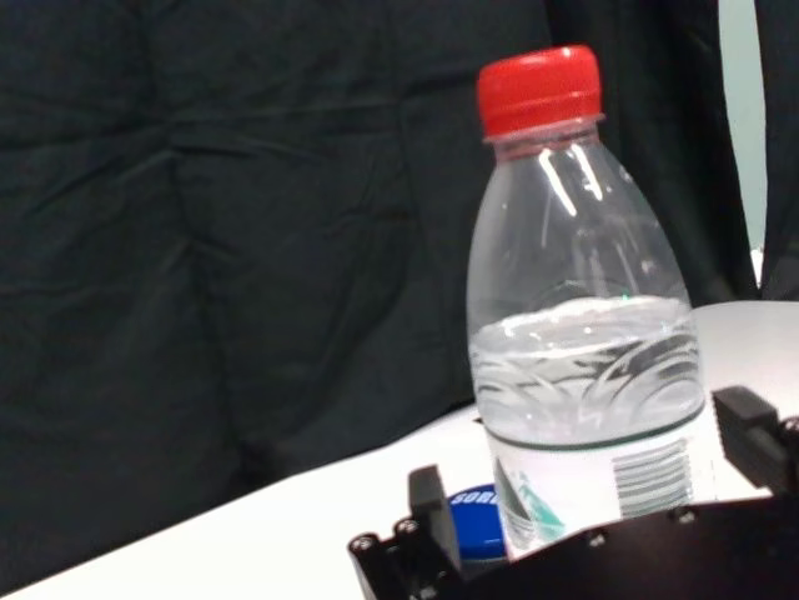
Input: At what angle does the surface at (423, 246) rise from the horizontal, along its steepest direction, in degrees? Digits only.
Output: 89
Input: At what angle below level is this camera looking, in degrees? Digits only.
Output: 9
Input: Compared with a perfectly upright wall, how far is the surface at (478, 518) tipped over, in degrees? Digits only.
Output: 76
